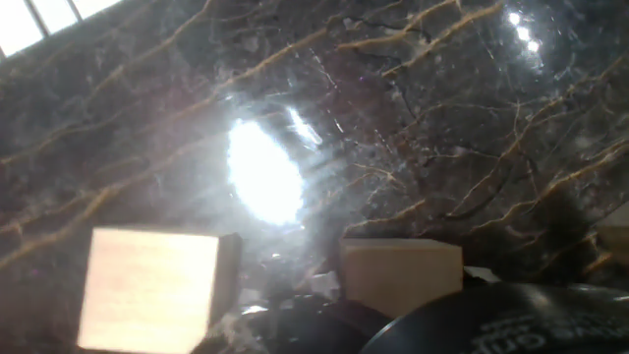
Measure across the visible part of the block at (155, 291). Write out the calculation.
Real size ≈ 6.8 cm
Opposite edges: (85, 287), (235, 297)
Apparent size = sqrt((235 - 85)^2 + (297 - 287)^2) = 150 px
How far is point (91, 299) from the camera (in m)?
0.18
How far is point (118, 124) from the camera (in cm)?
23.2
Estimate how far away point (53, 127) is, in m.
0.23
